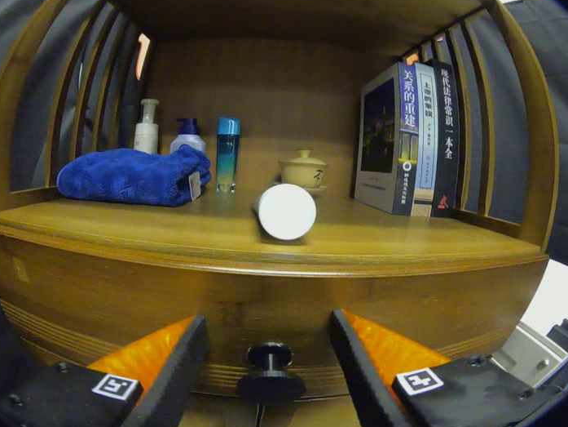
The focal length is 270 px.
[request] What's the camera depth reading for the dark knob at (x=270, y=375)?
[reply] 0.111 m
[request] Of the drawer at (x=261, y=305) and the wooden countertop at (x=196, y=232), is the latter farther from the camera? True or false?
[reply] true
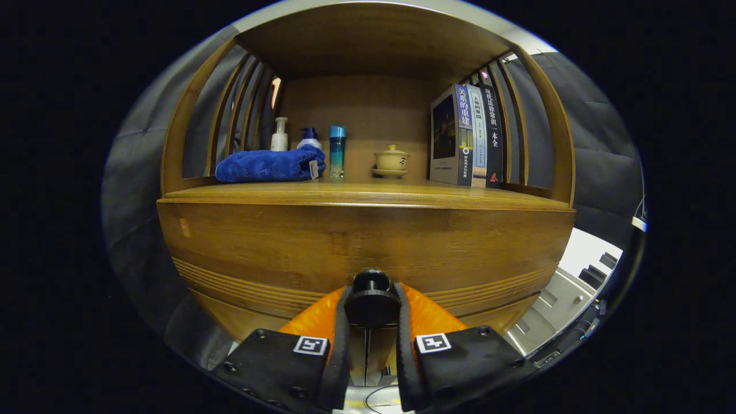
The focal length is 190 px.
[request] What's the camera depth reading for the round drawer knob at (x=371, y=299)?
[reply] 0.109 m
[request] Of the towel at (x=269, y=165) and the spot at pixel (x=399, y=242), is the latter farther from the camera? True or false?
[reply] false
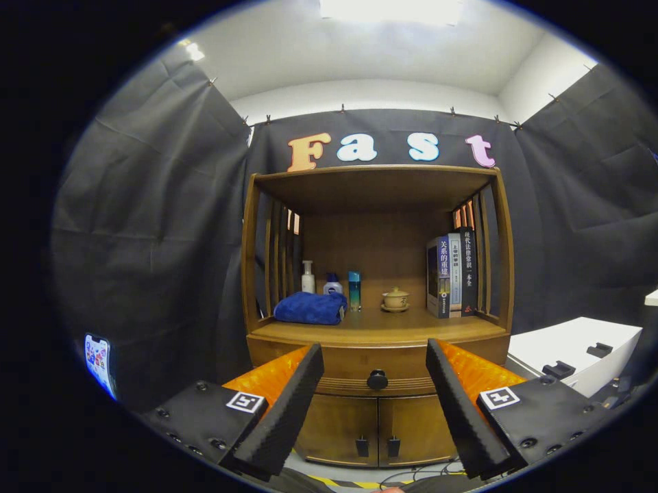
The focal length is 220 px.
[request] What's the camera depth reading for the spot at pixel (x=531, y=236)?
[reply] 0.932 m
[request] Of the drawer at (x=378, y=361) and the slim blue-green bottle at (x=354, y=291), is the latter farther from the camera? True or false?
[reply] true
